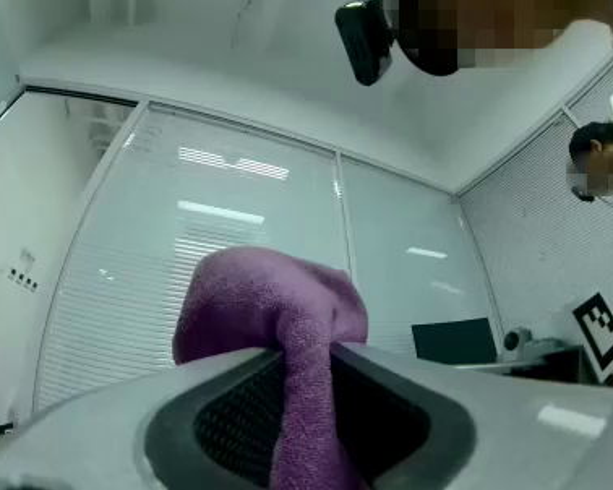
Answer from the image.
Input: Pixel x=276, y=167 or the cloth @ x=278, y=312: which one is nearer the camera?
Output: cloth @ x=278, y=312
Input: what depth is pixel x=336, y=119 at
(Unit: centimetres) Leave out the unit.
Output: 178
Input: Which is closest to the camera between pixel x=433, y=237 and pixel x=424, y=135?
Output: pixel x=433, y=237
Input: Please tell me the depth of pixel x=425, y=372 as seen from the camera. (Unit: centimetres) Leave out the unit.
Output: 7
